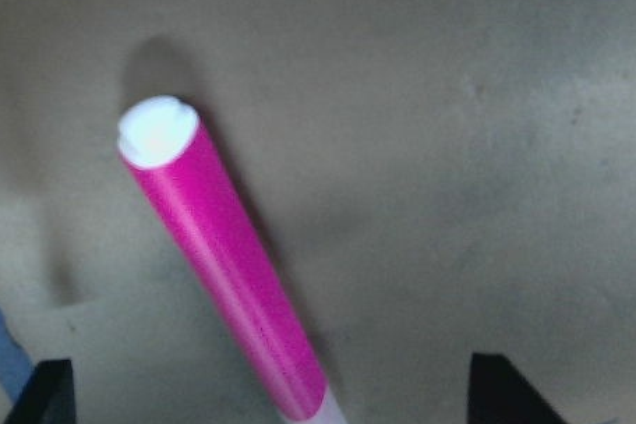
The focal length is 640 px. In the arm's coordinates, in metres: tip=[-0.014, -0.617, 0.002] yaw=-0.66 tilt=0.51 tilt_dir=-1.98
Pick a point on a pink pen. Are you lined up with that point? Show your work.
Pink pen: pixel (166, 148)
Spot straight below the gripper: (269, 376)
Offset right in the picture ~ -0.021 m
Offset up in the picture ~ 0.075 m
Picture right, in the arm's axes = (cos(yaw), sin(yaw)) = (cos(-0.66), sin(-0.66)) = (0.790, -0.613)
Picture up, in the arm's axes = (-sin(yaw), cos(yaw)) = (0.613, 0.790)
Move = offset right * picture right + offset up * picture up = -0.021 * (0.790, -0.613) + 0.075 * (0.613, 0.790) = (0.029, 0.072) m
New position = tip + move = (-0.014, -0.617) + (0.029, 0.072) = (0.015, -0.545) m
Length of the move = sqrt(0.029**2 + 0.072**2) = 0.078 m
Lined up (within 0.02 m)? 0.078 >= 0.02, so no
